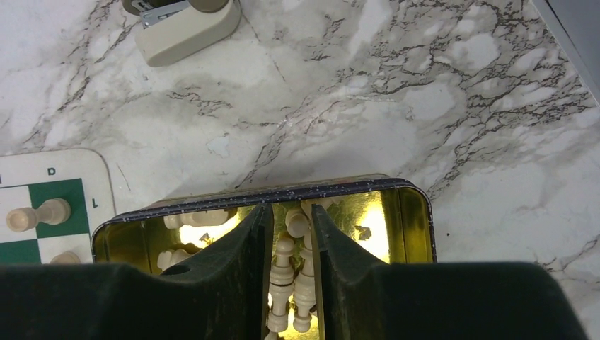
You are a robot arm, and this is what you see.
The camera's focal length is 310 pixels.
Prompt: How much approach distance remains between the fingertips and the board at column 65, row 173? Reply in plain English.
Response: About 0.048 m.

Prompt: What side-to-side motion aligns the claw with the board? Reply in plain English.
Response: Maybe 0.152 m left.

